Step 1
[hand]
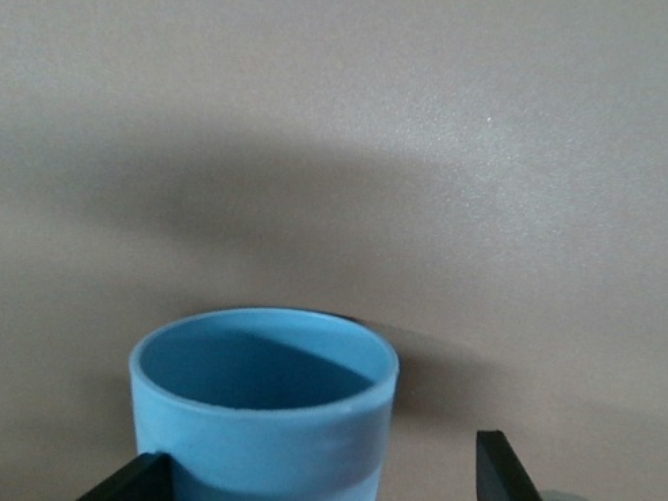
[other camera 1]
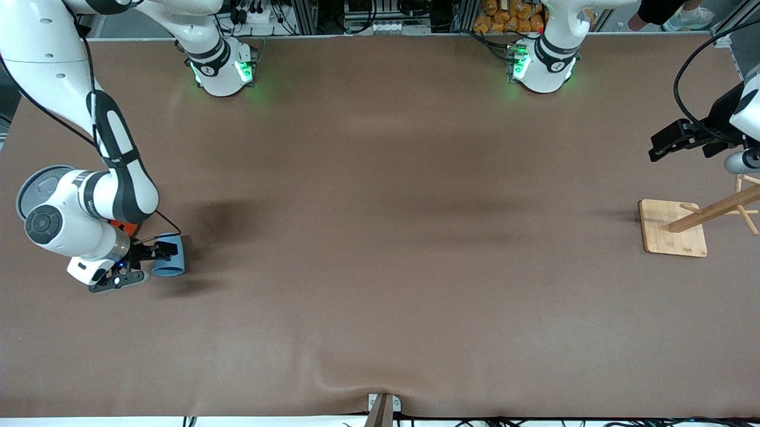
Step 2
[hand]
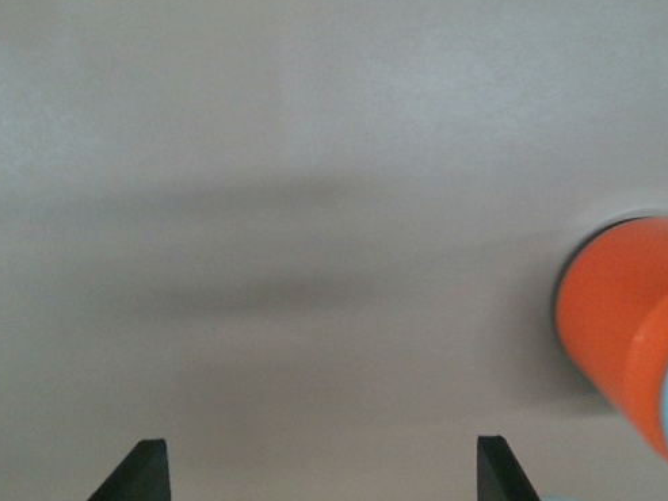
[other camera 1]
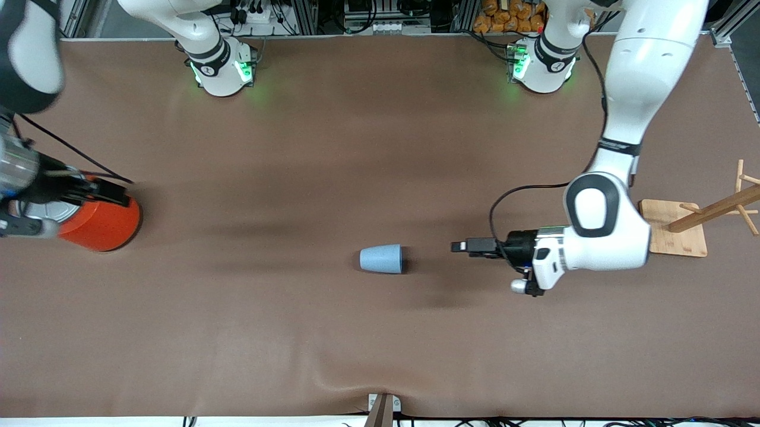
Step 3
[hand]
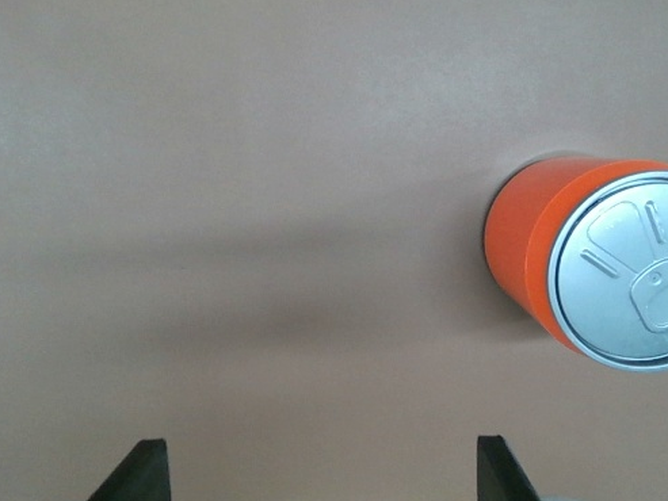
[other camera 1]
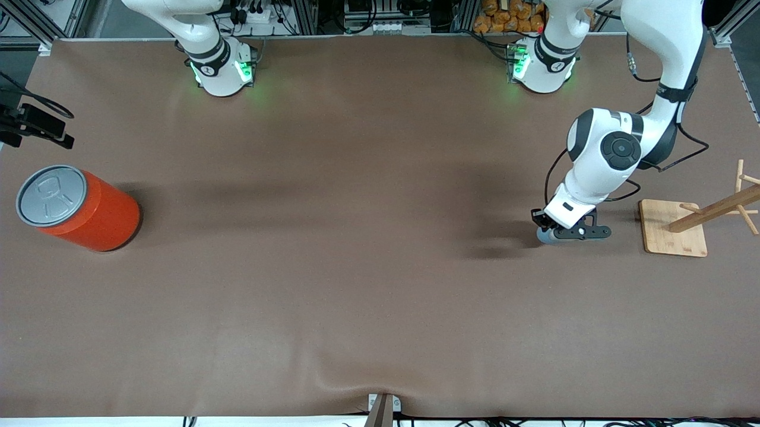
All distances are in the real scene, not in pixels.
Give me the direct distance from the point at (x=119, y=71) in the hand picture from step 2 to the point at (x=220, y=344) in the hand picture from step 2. Roughly 29.8 centimeters
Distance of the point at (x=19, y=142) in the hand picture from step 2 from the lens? Roughly 54.9 centimeters
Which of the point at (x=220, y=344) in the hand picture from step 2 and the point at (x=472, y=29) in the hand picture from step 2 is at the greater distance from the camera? The point at (x=220, y=344) in the hand picture from step 2
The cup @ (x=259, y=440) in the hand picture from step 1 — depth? Roughly 13.4 centimeters
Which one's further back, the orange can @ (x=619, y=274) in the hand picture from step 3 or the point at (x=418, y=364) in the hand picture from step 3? The point at (x=418, y=364) in the hand picture from step 3
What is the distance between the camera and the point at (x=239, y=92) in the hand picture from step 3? Roughly 59.8 centimeters
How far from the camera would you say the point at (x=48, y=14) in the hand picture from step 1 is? Roughly 17.3 centimeters
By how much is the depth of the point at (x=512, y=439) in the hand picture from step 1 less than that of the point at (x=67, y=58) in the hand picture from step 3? 42.0 centimeters
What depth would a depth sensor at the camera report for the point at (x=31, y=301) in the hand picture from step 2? Roughly 59.1 centimeters
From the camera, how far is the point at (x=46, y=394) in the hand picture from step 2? Roughly 61.7 centimeters
